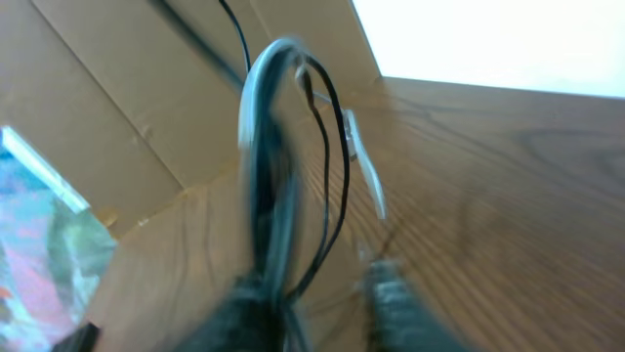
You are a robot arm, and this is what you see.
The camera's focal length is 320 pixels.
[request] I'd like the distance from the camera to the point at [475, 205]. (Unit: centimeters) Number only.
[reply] 33
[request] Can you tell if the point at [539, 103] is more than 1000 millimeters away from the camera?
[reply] No.
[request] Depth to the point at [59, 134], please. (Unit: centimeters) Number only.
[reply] 70
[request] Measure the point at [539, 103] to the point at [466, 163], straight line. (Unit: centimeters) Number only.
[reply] 15
